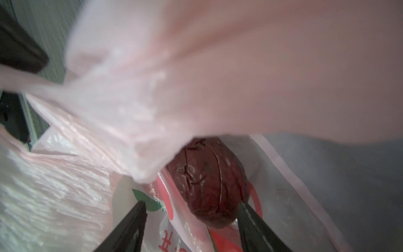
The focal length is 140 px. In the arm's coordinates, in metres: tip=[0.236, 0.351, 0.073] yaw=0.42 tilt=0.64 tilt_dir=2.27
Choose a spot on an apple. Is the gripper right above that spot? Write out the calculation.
Apple: pixel (209, 183)
Going straight down, the gripper lands at: (197, 205)
Offset right in the picture ~ 0.008 m
Offset up in the picture ~ 0.013 m
Picture right, in the arm's axes = (cos(yaw), sin(yaw)) = (cos(0.42), sin(0.42)) = (0.913, 0.408)
Picture up, in the arm's axes = (-sin(yaw), cos(yaw)) = (-0.408, 0.913)
Move = offset right * picture right + offset up * picture up = 0.008 * (0.913, 0.408) + 0.013 * (-0.408, 0.913) = (0.002, 0.015) m
Goal = tip + move = (0.236, 0.351) + (0.002, 0.015) = (0.238, 0.366) m
Length of the move = sqrt(0.002**2 + 0.015**2) = 0.015 m
Lined up (within 0.02 m)? 0.015 < 0.02, so yes
